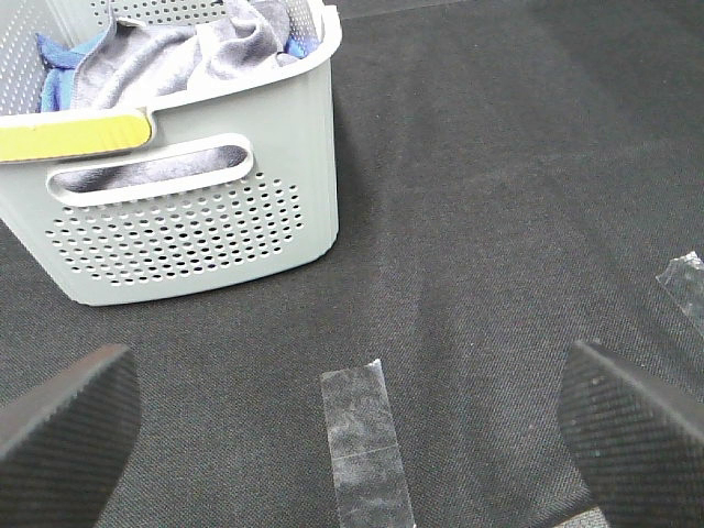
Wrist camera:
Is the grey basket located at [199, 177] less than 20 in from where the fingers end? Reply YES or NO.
YES
